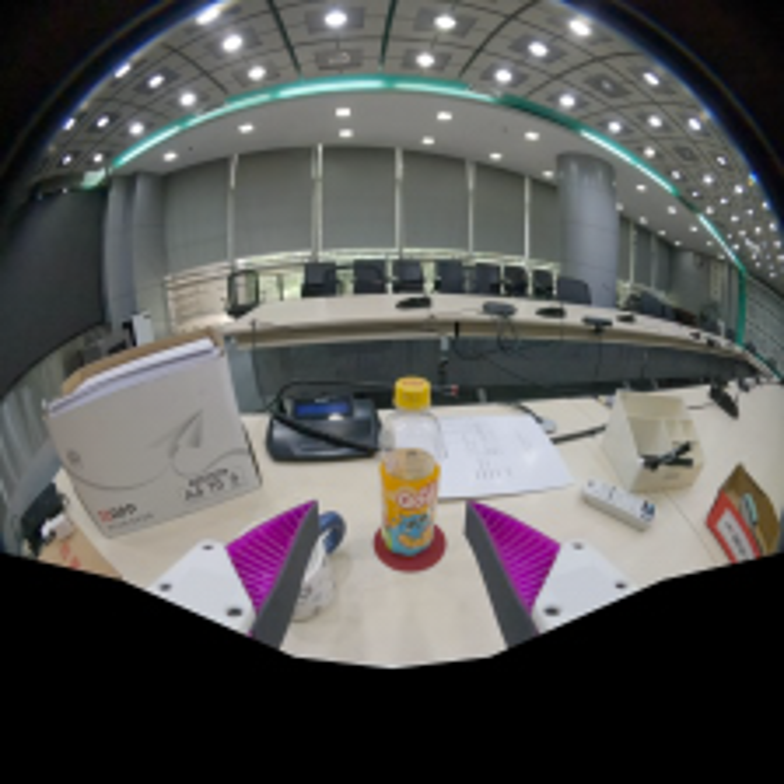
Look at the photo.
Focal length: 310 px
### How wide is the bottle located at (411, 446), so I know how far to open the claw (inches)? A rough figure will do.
2 in

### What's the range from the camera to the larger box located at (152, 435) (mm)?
289 mm

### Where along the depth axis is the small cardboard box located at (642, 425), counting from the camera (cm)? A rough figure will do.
42 cm

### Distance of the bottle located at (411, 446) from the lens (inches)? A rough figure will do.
10 in

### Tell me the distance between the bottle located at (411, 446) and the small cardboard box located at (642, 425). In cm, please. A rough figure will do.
47 cm

